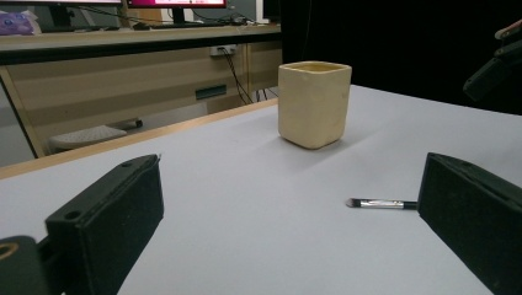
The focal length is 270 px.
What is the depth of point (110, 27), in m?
1.367
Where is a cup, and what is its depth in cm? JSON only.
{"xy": [314, 81], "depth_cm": 33.1}
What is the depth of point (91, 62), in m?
1.211
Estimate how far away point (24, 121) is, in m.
1.135
